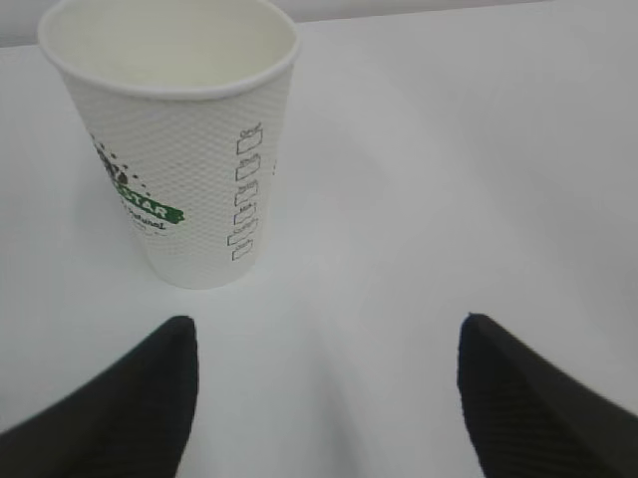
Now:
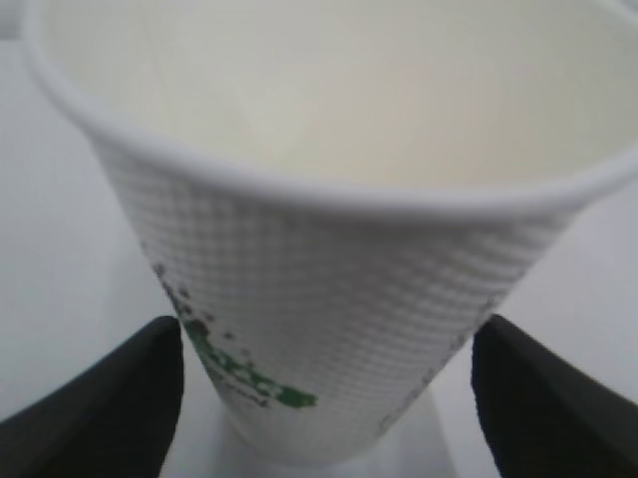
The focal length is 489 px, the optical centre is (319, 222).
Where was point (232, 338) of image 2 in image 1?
[137, 177]
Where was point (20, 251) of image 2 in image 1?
[8, 192]
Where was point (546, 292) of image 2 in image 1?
[356, 195]
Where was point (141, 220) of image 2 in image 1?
[91, 119]
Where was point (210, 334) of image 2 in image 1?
[128, 179]
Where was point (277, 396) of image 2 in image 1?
[165, 216]
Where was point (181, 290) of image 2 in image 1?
[111, 154]
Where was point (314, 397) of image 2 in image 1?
[181, 212]
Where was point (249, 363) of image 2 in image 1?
[147, 194]
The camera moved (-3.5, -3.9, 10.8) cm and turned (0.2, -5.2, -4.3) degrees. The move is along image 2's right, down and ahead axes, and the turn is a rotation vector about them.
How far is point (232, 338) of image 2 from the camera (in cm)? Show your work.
Match in image 1: (137, 177)
Lens distortion: small
Without the rotation = (137, 177) rotated by (-0.2, 5.2, 4.3) degrees = (190, 168)
Disparity in y = 168 - 338 = -170 px
Pixels from centre = 168 - 222 = -54 px
Depth = (focal length * move down - pixels from centre * move ahead) / disparity = (489 * (-3.9) - (-54) * 10.8) / (-170) = (-1907.1 - (-583.2)) / (-170) = -1323.9 / (-170) = 7.8 cm
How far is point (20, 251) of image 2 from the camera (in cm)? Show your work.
Match in image 1: (8, 192)
Lens distortion: small
Without the rotation = (8, 192) rotated by (-0.2, 5.2, 4.3) degrees = (70, 175)
Disparity in y = 175 - 251 = -76 px
Pixels from centre = 175 - 222 = -47 px
Depth = (focal length * move down - pixels from centre * move ahead) / disparity = (489 * (-3.9) - (-47) * 10.8) / (-76) = (-1907.1 - (-507.6)) / (-76) = -1399.5 / (-76) = 18.4 cm
